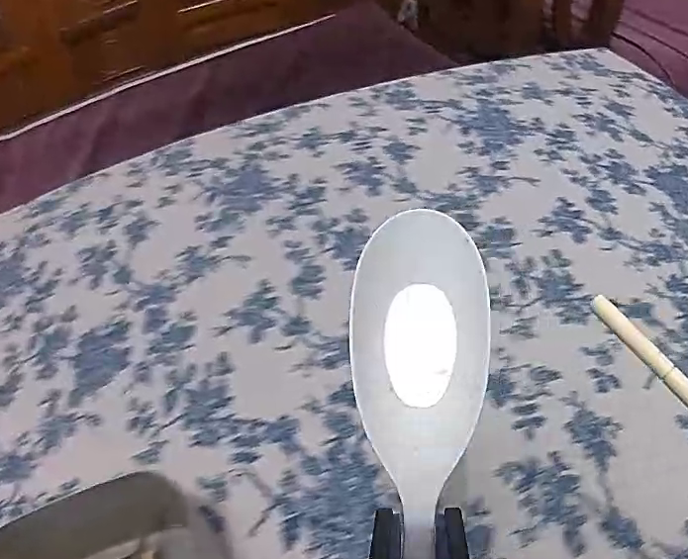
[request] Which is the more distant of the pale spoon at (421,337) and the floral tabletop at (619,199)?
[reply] the floral tabletop
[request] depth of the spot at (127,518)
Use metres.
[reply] 0.272 metres
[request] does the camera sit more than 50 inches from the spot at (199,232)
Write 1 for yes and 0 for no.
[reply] 0
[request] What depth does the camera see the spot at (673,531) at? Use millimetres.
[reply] 246 millimetres
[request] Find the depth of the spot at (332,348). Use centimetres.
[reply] 36.7 centimetres
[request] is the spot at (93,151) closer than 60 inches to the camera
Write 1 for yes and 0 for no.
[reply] 1
